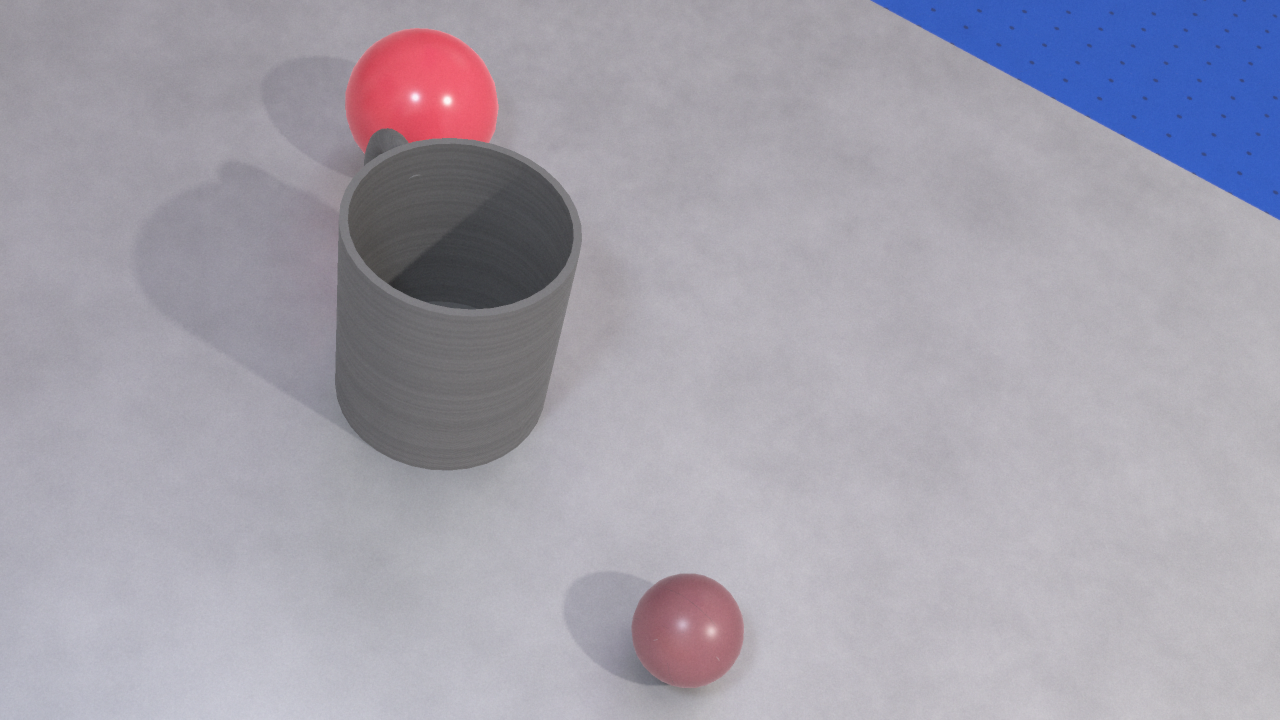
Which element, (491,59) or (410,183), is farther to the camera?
(491,59)

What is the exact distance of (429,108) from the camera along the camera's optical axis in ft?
1.800

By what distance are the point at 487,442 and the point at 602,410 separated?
59 millimetres

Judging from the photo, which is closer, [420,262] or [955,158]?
[420,262]

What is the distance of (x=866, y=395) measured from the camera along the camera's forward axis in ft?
1.878

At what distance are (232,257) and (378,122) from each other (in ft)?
0.274

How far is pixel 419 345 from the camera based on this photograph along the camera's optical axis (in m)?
0.448

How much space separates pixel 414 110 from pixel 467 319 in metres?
0.149

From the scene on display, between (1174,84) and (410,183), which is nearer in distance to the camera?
(410,183)

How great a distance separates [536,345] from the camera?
46.8 cm

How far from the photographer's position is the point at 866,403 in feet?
1.869

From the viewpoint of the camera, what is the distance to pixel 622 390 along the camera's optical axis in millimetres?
548

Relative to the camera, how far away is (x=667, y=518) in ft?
1.687

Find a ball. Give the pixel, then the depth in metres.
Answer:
[687, 630], 0.444 metres

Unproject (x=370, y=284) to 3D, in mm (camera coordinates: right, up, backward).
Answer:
(-90, 25, -437)

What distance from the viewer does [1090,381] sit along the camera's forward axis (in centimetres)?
60.4

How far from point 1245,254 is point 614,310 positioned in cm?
34.4

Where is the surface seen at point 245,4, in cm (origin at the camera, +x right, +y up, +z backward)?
(-19.5, 17.6, -64.8)
